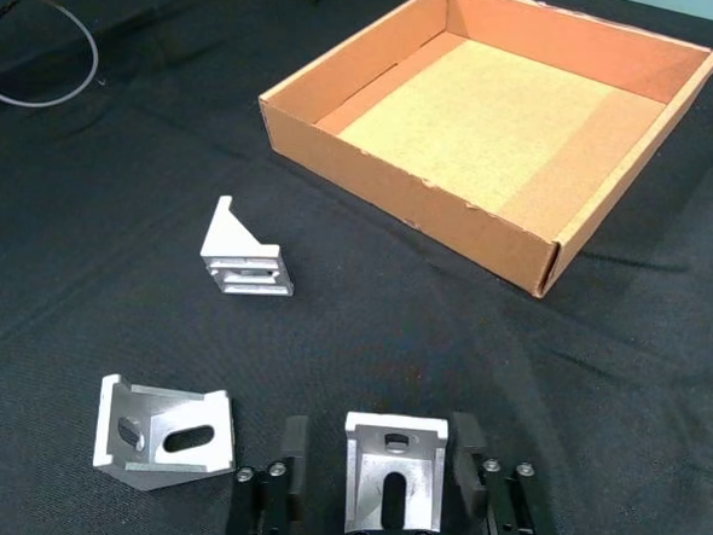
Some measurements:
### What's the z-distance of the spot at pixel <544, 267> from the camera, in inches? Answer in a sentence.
The spot at pixel <544, 267> sits about 8.8 inches away.

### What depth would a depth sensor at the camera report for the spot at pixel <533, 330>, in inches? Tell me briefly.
Looks like 9.1 inches.

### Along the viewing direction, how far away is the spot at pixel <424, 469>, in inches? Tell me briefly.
7.0 inches from the camera.

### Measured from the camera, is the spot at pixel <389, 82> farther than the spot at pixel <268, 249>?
Yep

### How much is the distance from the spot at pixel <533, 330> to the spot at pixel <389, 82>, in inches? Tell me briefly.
Roughly 8.8 inches in a straight line.

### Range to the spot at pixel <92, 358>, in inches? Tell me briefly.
9.2 inches, roughly.

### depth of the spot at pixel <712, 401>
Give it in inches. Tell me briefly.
8.1 inches from the camera.

